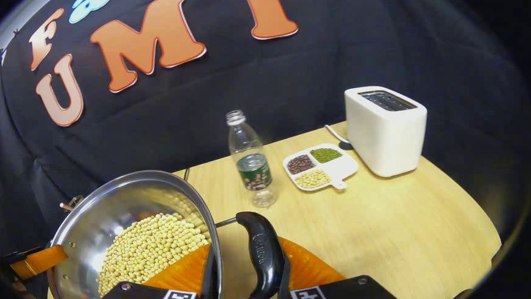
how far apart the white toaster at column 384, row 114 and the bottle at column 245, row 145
around 27.2cm
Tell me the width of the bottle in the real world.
around 5.5cm
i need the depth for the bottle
around 34.2cm
